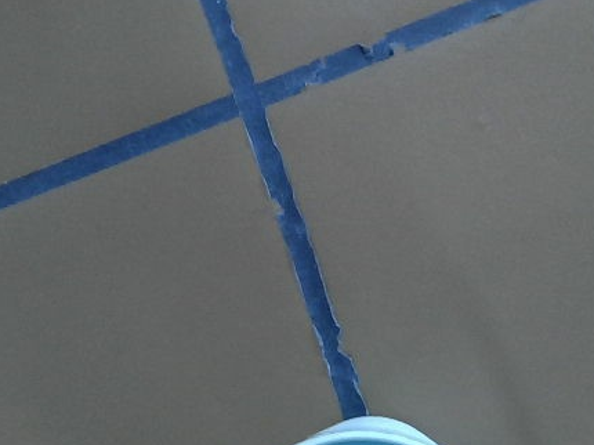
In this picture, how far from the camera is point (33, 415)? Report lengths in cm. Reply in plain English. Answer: Its depth is about 25.1 cm.
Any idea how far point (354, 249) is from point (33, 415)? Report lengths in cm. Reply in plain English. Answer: They're about 14.3 cm apart.
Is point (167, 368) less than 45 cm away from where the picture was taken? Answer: yes
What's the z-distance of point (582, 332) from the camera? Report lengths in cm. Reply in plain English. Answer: It's about 22.5 cm away.
